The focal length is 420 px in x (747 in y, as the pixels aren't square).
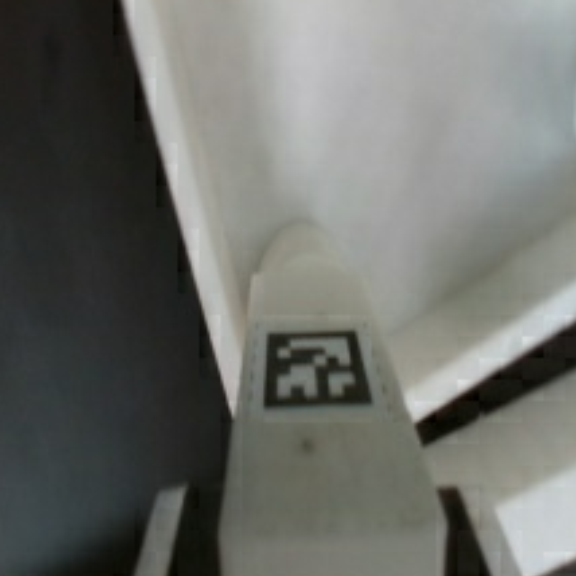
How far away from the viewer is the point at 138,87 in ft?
0.447

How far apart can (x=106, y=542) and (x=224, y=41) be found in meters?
0.113

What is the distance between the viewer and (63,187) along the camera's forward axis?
0.460 feet

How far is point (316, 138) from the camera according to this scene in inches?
5.49

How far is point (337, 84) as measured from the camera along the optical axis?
0.137 metres

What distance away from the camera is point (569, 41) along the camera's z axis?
0.138 m

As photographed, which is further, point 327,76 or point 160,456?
point 160,456

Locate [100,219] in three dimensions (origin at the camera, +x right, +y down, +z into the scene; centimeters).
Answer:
(-6.2, -1.3, 14.3)

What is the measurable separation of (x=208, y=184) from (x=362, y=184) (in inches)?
2.00

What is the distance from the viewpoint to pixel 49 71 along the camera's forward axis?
0.134 m

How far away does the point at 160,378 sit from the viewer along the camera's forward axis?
0.153 metres

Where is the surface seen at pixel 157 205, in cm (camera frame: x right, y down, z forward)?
(-4.4, -1.5, 14.3)

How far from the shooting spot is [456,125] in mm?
141

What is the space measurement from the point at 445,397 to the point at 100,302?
116 millimetres

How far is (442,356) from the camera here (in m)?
0.137

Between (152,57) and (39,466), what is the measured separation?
99 mm

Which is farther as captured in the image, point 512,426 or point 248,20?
point 512,426

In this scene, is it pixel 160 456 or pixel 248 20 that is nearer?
pixel 248 20

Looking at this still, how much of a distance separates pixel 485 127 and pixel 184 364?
11.3 centimetres

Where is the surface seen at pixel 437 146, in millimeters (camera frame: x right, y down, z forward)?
(50, -27, 142)

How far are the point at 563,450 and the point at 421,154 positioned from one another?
0.235 ft
